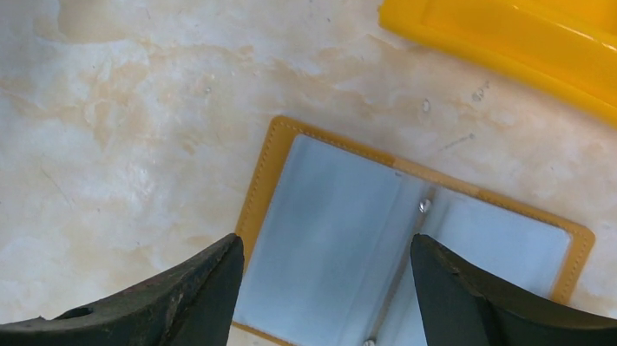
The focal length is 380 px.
Projected onto the approach axis, the distance from the fingertips to the card holder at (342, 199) comes to 0.030 m.
The distance from the fingertips to the three-compartment orange bin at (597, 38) is 0.117 m.
